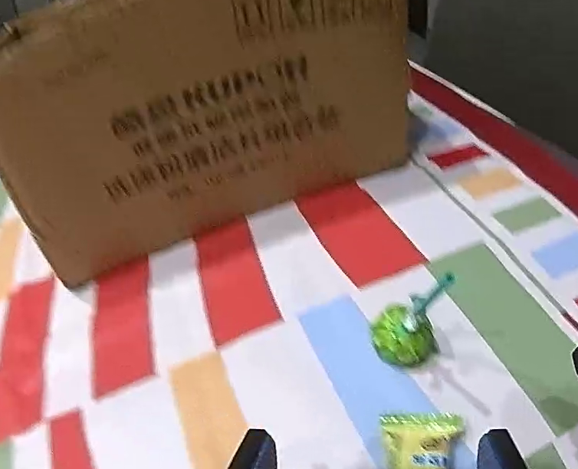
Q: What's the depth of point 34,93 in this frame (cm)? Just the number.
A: 19.4
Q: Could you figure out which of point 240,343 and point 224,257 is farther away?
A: point 224,257
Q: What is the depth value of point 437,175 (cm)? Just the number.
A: 29.1
